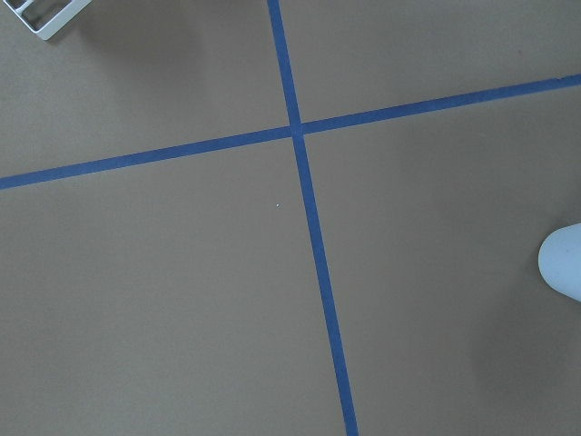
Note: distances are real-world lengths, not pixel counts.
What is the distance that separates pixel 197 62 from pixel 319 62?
0.350 ft

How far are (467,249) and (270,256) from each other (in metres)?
0.170

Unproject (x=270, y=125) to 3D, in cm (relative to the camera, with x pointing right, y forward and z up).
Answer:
(-1.8, 36.9, 8.3)

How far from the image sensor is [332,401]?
36.1 cm

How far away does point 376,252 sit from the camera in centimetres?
36.5

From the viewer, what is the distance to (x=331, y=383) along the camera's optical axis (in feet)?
1.187

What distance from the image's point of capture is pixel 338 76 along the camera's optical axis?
1.211 feet

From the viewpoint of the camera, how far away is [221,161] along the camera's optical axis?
368 millimetres

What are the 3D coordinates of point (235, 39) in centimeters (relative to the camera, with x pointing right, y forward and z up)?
(-4.9, 37.1, 15.9)

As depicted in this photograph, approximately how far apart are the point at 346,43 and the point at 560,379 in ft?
1.129

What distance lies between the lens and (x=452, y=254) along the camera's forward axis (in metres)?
0.364

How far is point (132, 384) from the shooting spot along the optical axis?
36.3cm

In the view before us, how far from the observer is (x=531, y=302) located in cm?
36.2

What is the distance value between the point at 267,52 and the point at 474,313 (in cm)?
28.9

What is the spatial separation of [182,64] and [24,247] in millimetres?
211

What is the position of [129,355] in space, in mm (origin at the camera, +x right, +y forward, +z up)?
(-139, 364, -117)

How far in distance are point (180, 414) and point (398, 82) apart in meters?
0.344

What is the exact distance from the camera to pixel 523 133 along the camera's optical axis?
0.366 meters
